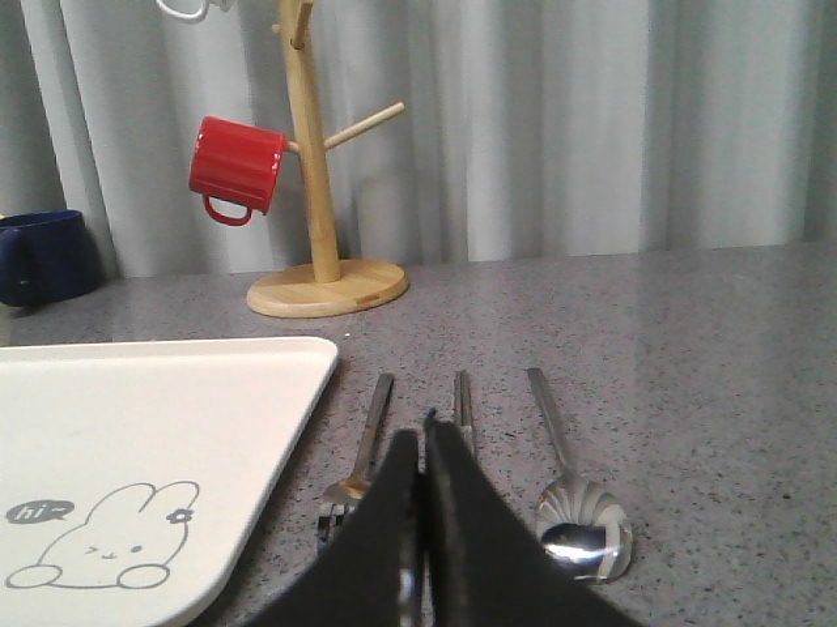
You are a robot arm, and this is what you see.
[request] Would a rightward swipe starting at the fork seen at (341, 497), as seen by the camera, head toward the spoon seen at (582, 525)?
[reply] Yes.
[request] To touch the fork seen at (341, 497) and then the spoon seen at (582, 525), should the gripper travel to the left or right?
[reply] Right.
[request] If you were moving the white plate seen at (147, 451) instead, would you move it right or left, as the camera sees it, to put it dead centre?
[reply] Right.
